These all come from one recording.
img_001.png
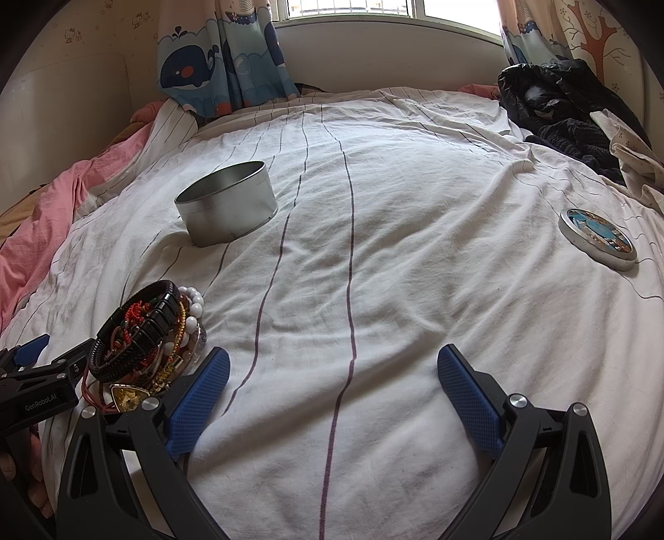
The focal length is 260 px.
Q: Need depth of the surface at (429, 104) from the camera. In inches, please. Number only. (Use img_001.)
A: 25.6
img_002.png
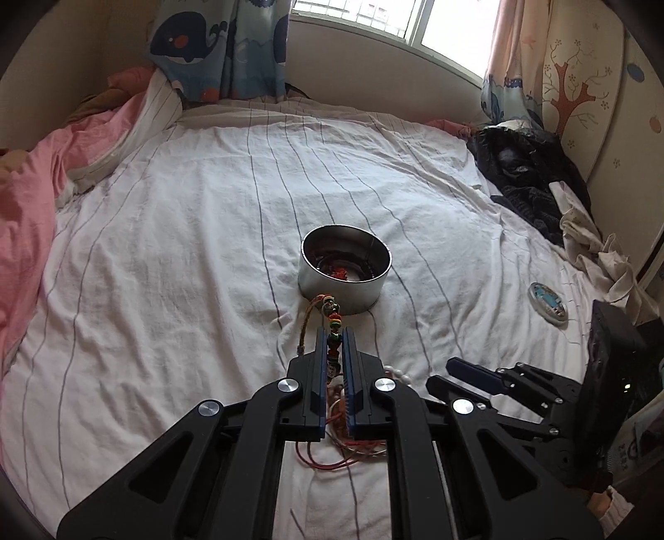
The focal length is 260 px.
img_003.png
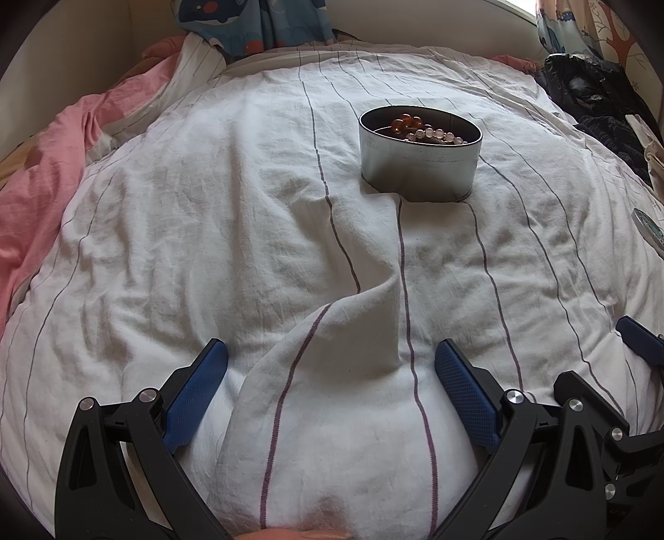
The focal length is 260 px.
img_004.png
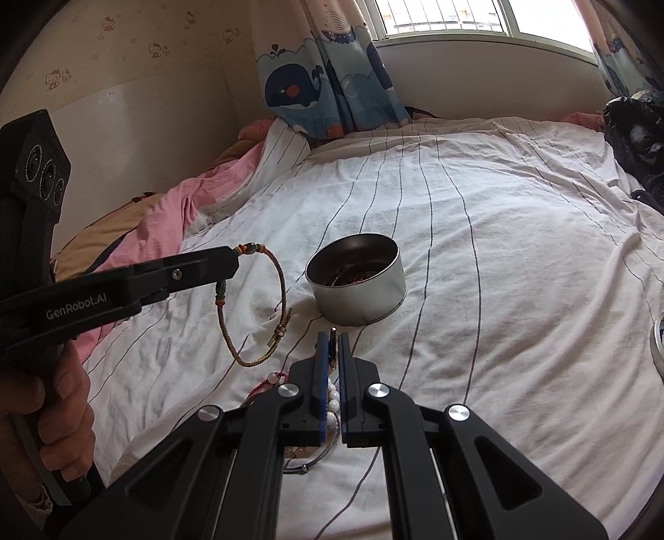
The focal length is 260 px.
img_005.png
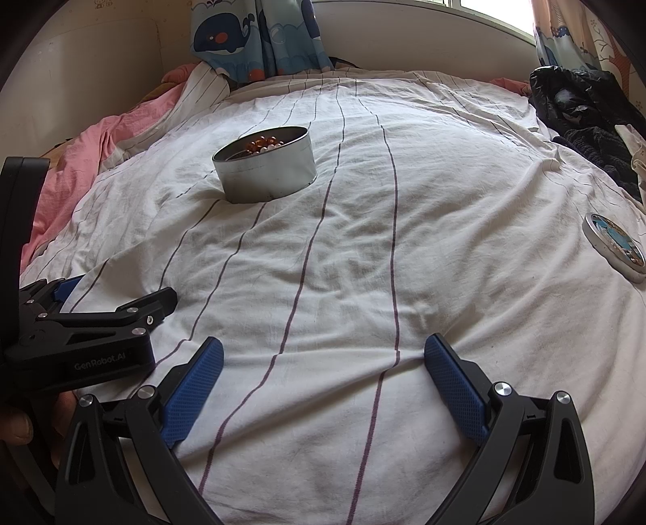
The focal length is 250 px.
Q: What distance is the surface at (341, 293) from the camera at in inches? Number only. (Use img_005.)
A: 5.3
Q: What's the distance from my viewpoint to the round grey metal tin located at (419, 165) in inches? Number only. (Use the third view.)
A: 5.9
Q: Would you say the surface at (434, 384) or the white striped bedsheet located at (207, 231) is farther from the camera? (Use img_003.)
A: white striped bedsheet located at (207, 231)
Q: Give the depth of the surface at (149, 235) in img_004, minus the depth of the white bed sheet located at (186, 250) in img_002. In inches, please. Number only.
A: 5.9
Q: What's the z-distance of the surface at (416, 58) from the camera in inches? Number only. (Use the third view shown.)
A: 21.3
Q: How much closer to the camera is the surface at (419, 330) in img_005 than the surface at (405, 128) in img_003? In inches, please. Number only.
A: 2.6
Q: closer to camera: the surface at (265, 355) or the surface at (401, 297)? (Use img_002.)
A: surface at (265, 355)
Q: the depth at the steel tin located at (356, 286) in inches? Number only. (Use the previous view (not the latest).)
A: 8.6
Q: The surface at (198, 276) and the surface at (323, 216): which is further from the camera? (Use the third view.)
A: surface at (323, 216)
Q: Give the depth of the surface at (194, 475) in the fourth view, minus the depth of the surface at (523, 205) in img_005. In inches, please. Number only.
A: -4.6
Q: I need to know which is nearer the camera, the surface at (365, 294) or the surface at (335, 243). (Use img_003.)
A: surface at (365, 294)
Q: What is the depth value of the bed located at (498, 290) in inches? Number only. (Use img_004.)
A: 7.9
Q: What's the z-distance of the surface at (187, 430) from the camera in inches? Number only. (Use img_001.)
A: 2.7
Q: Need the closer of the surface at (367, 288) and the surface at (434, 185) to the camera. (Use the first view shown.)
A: surface at (367, 288)
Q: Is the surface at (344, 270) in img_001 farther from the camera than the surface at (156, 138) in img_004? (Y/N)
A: N.
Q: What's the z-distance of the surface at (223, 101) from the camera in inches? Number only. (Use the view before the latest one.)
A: 38.6
